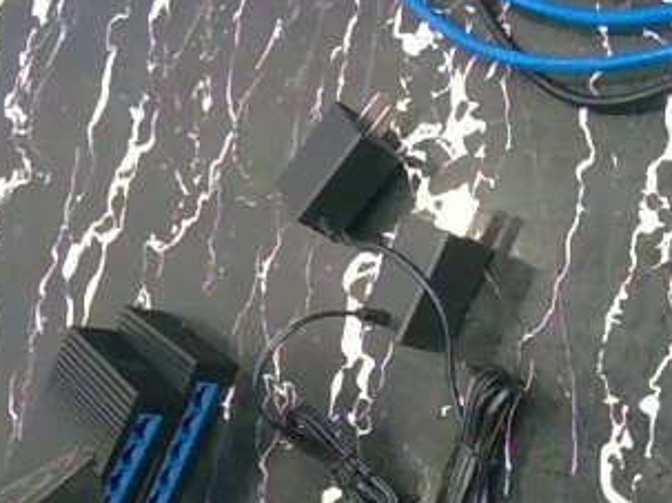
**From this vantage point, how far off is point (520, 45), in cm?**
Estimated at 41.0 centimeters.

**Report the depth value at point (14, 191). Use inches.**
Estimated at 24.8 inches.

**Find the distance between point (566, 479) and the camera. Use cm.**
I'd estimate 35.6 centimeters.

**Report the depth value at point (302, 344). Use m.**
Close to 0.452 meters.

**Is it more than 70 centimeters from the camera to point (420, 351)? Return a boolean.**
False

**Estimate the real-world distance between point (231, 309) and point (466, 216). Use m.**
~0.140 meters

